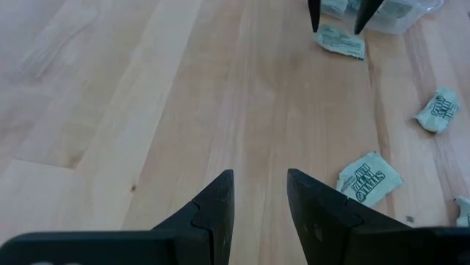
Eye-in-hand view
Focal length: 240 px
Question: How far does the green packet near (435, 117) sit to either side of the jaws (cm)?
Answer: Right by 16.6 centimetres.

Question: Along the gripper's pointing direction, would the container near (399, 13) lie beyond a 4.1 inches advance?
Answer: Yep.

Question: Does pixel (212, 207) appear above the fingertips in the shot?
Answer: Nope.

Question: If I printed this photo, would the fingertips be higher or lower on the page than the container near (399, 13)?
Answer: Lower.

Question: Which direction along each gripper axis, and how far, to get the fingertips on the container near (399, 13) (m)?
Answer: Right by 0.168 metres, then up by 0.092 metres, then forward by 0.194 metres.

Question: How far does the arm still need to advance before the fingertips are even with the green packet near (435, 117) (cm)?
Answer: 10.7 centimetres.

